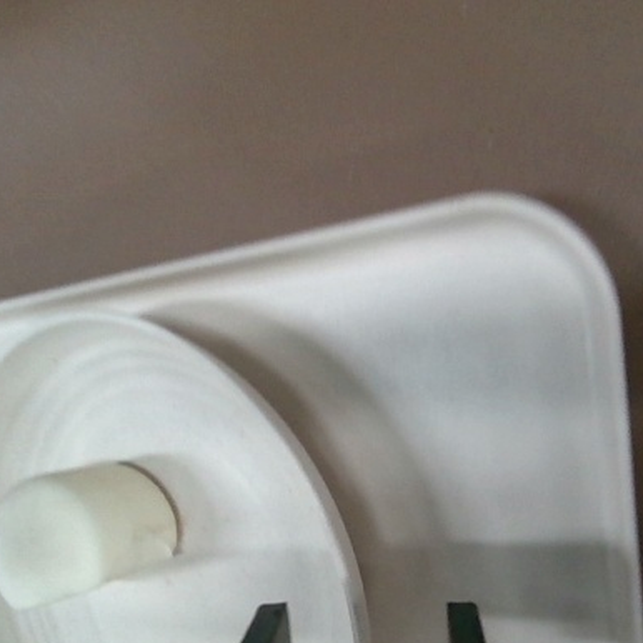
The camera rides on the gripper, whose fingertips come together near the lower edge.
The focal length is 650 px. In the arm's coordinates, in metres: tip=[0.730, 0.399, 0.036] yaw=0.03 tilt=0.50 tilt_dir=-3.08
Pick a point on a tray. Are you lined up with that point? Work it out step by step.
Tray: at (490, 383)
Where the gripper would land: (424, 589)
Offset right in the picture ≈ 0.021 m
Offset up in the picture ≈ 0.062 m
Picture right, in the arm's axes = (cos(yaw), sin(yaw)) = (cos(0.03), sin(0.03)) = (1.000, 0.030)
Picture up, in the arm's axes = (-sin(yaw), cos(yaw)) = (-0.030, 1.000)
Move = offset right × picture right + offset up × picture up = 0.021 × (1.000, 0.030) + 0.062 × (-0.030, 1.000) = (0.019, 0.063) m
Target = tip + move = (0.730, 0.399) + (0.019, 0.063) = (0.749, 0.462) m
Distance to move = √(0.019² + 0.063²) = 0.066 m
Lined up (within 0.02 m)? 0.066 ≥ 0.02, so no
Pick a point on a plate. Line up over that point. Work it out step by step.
Plate: at (122, 383)
Where the gripper would land: (424, 589)
Offset right in the picture ≈ -0.121 m
Offset up in the picture ≈ 0.057 m
Picture right, in the arm's axes = (cos(yaw), sin(yaw)) = (cos(0.03), sin(0.03)) = (1.000, 0.030)
Picture up, in the arm's axes = (-sin(yaw), cos(yaw)) = (-0.030, 1.000)
Move = offset right × picture right + offset up × picture up = -0.121 × (1.000, 0.030) + 0.057 × (-0.030, 1.000) = (-0.123, 0.053) m
Target = tip + move = (0.730, 0.399) + (-0.123, 0.053) = (0.607, 0.452) m
Distance to move = √((-0.123)² + 0.053²) = 0.134 m
Lined up to begin with (within 0.02 m)? 0.134 ≥ 0.02, so no
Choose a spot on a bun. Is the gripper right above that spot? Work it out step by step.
Bun: at (85, 533)
Where the gripper would land: (424, 589)
Offset right in the picture ≈ -0.104 m
Offset up in the picture ≈ 0.012 m
Picture right, in the arm's axes = (cos(yaw), sin(yaw)) = (cos(0.03), sin(0.03)) = (1.000, 0.030)
Picture up, in the arm's axes = (-sin(yaw), cos(yaw)) = (-0.030, 1.000)
Move = offset right × picture right + offset up × picture up = -0.104 × (1.000, 0.030) + 0.012 × (-0.030, 1.000) = (-0.104, 0.009) m
Target = tip + move = (0.730, 0.399) + (-0.104, 0.009) = (0.626, 0.408) m
Distance to move = √((-0.104)² + 0.009²) = 0.104 m
Lined up (within 0.02 m)? 0.104 ≥ 0.02, so no
